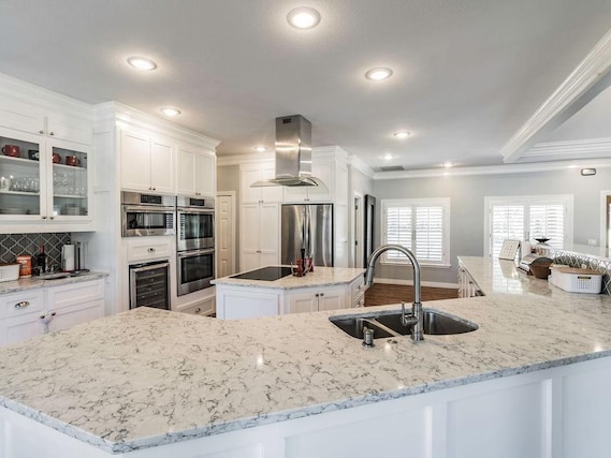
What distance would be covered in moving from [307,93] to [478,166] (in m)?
5.01

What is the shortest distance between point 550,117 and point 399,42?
6.36 ft

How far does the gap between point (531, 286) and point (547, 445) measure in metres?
1.66

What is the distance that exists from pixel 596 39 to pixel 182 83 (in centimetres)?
271

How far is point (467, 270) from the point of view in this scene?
11.6 feet

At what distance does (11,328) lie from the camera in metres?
2.28

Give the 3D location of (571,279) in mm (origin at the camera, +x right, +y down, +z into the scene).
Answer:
(1862, 354, 2399)

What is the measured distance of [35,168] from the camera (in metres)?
2.65

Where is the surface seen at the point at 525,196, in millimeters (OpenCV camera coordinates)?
(4100, -601, 6363)

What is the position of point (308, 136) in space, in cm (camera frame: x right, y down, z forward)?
(3, -98, 355)

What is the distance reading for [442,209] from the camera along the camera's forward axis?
688cm

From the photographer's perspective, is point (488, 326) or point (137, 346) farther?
point (488, 326)

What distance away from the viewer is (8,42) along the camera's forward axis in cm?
193

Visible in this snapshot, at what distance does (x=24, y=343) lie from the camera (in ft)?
4.08

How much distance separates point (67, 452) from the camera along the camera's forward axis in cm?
83

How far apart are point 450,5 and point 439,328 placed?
167 centimetres

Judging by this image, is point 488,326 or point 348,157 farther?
point 348,157

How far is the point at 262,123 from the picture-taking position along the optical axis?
3.58 m

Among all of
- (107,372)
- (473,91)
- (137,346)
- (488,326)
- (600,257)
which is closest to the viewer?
(107,372)

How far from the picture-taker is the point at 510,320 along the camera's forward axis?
170 cm

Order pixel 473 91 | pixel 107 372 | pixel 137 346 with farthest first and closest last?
pixel 473 91 > pixel 137 346 > pixel 107 372

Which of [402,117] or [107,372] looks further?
[402,117]

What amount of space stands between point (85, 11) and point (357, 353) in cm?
208
